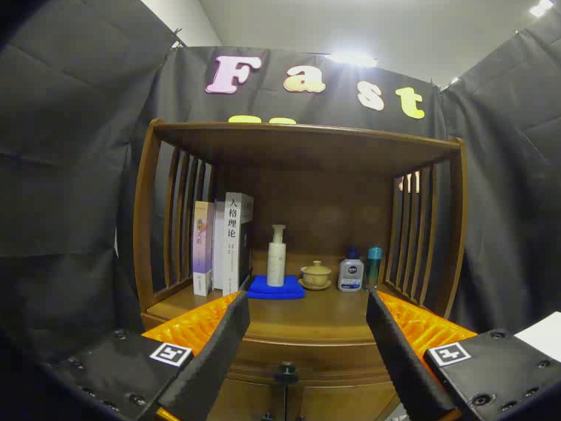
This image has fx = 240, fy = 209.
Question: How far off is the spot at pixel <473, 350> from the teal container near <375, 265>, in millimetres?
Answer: 560 millimetres

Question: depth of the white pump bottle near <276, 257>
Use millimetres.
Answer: 580 millimetres

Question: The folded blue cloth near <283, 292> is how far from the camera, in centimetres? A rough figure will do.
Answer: 53 centimetres

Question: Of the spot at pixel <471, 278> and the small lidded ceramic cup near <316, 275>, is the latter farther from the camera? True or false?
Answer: False

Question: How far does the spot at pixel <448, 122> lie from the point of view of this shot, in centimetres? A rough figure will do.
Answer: 116 centimetres

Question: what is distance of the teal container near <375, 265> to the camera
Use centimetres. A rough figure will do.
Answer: 57 centimetres

